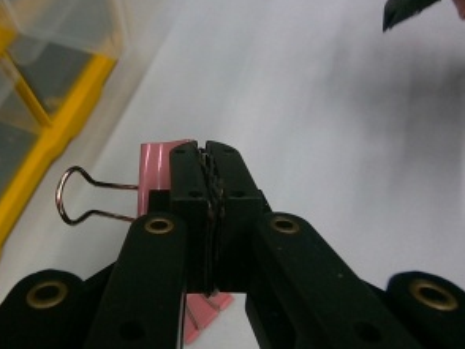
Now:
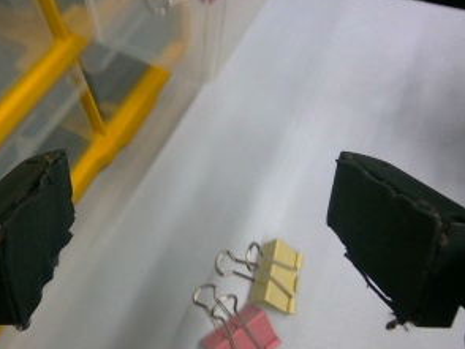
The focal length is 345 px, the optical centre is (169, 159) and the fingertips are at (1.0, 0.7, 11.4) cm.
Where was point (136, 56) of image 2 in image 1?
[73, 45]
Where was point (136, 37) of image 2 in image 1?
[68, 27]
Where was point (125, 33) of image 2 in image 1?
[53, 24]
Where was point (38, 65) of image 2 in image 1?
out of view
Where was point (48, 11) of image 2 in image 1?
out of view
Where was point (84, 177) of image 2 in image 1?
[34, 171]
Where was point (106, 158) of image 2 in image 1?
[56, 150]
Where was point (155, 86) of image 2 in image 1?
[100, 74]
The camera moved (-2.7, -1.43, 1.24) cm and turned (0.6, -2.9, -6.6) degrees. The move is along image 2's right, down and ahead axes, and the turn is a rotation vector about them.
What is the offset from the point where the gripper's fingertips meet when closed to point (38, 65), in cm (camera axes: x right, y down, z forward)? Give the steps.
Match in image 1: out of view, so can't triangulate
Depth by eye ≈ 18.7 cm
Right of the camera = (x - centre x) × depth / focal length = (38 - 169) × 18.7 / 345 = -7.1 cm
Down from the camera = (y - centre y) × depth / focal length = (65 - 159) × 18.7 / 345 = -5.1 cm
From the fingertips = (right, down, depth) - fingertips = (-7.1, -5.1, 18.7) - (1.0, 0.7, 11.4) = (-8.1, -5.8, 7.3) cm
Is that point where the fingertips would close? no
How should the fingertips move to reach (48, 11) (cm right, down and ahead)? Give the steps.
Match in image 1: out of view, so can't triangulate
Depth by eye ≈ 18.0 cm
Right of the camera = (x - centre x) × depth / focal length = (48 - 169) × 18.0 / 345 = -6.3 cm
Down from the camera = (y - centre y) × depth / focal length = (11 - 159) × 18.0 / 345 = -7.7 cm
From the fingertips = (right, down, depth) - fingertips = (-6.3, -7.7, 18.0) - (1.0, 0.7, 11.4) = (-7.3, -8.4, 6.6) cm
Is that point where the fingertips would close? no
